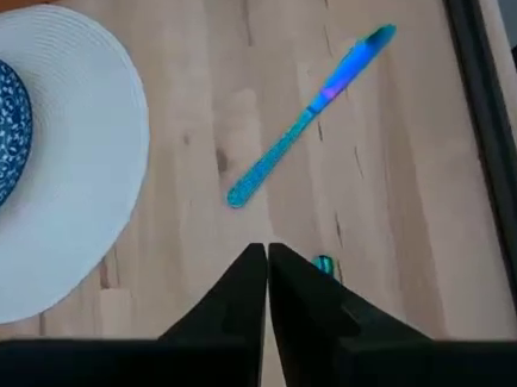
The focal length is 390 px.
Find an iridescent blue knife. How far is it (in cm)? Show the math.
Position in the image: (369, 47)
Edges: (229, 204), (388, 25)
Apparent size = sqrt((388 - 229)^2 + (204 - 25)^2) = 239 px
Physical size: about 22.6 cm
Depth = focal length * physical size / apparent size = 390 * 22.6 / 239 = 36.9 cm
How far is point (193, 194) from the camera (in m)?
0.377
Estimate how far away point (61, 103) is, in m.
0.430
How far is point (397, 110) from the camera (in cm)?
34.7
